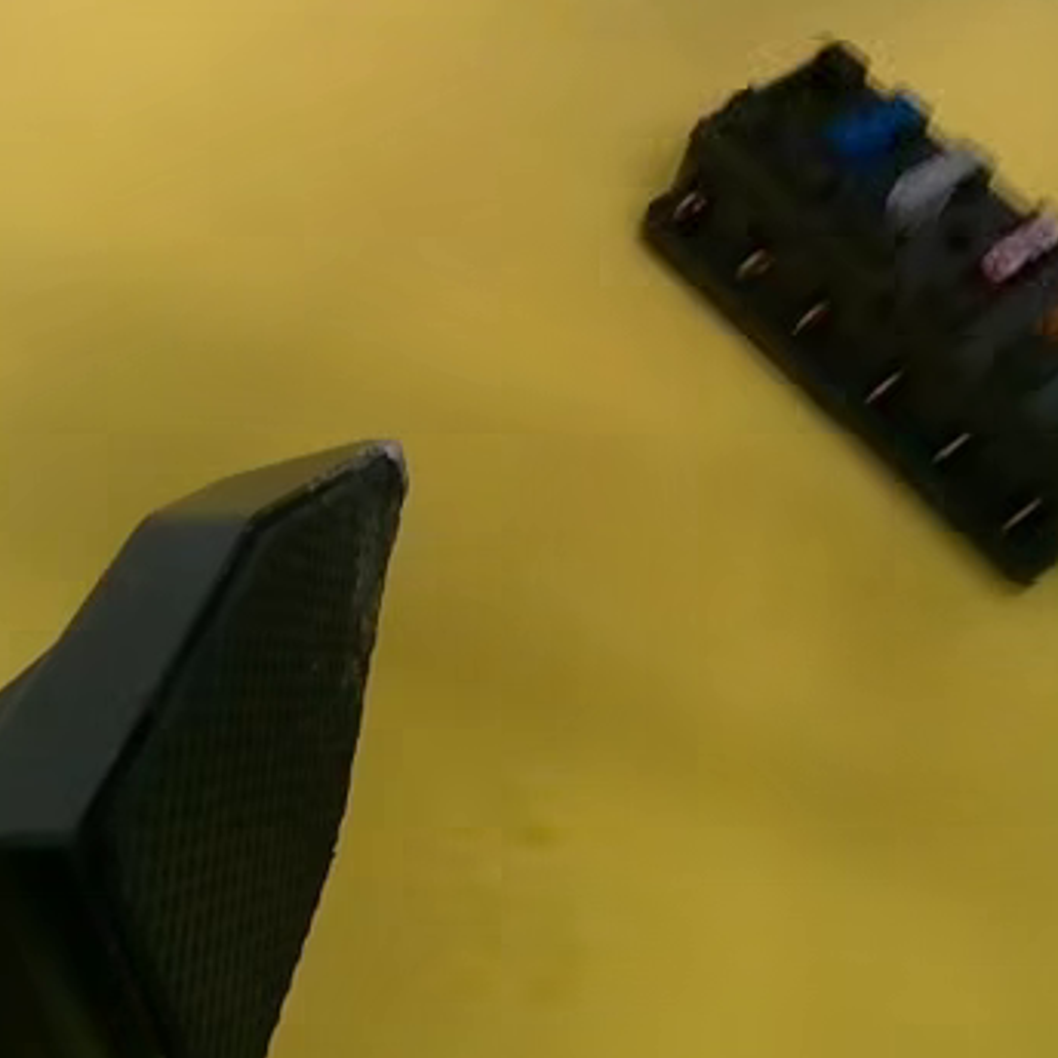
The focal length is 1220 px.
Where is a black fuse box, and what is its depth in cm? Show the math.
Pixel: (933, 306)
Opposite edges: (845, 424), (1044, 206)
Span in pixels = √((1044 − 845)² + (424 − 206)²) = 295 px
Real span ≈ 5.2 cm
Distance from the camera = focal length × real span / span in pixels = 1220 × 5.2 / 295 = 21.5 cm
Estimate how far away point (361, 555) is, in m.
0.092
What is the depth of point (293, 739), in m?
0.077
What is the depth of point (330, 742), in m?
0.084
